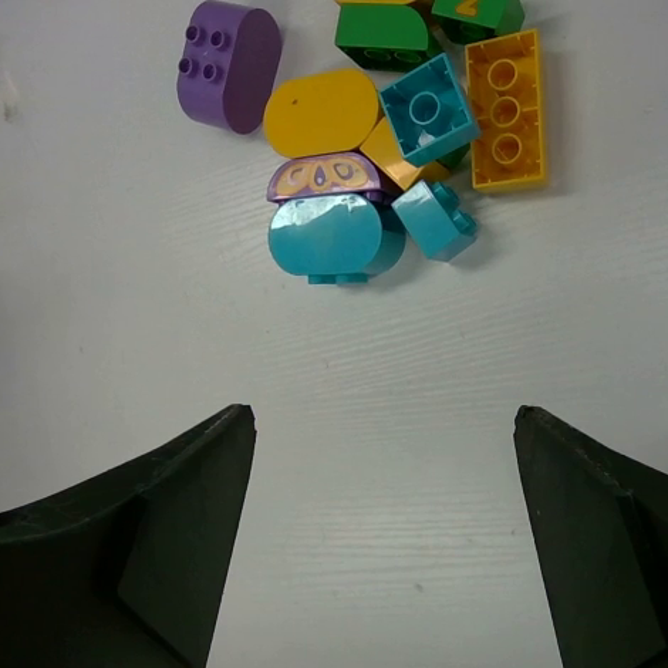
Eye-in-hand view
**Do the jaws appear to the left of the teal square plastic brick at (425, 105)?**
Yes.

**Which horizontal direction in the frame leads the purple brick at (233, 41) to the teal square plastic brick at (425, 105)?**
Right.

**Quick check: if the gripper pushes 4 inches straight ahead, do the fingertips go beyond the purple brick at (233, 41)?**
No.

